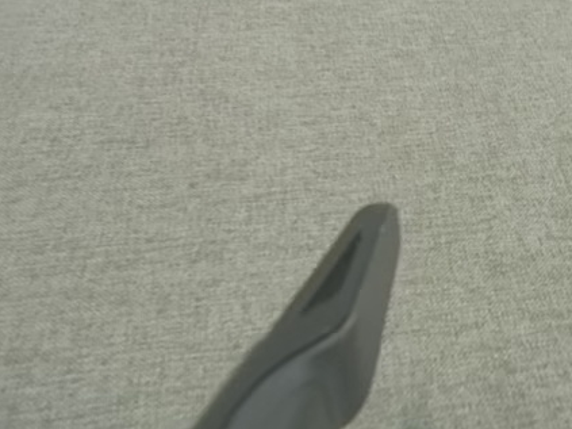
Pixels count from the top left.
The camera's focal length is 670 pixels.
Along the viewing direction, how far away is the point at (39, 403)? About 15.5 centimetres from the camera.
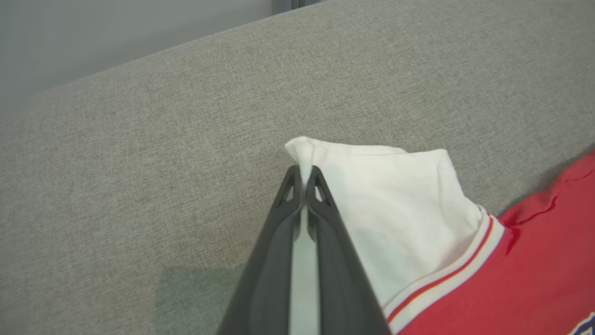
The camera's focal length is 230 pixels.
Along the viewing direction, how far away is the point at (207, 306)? About 12.7 centimetres from the camera.
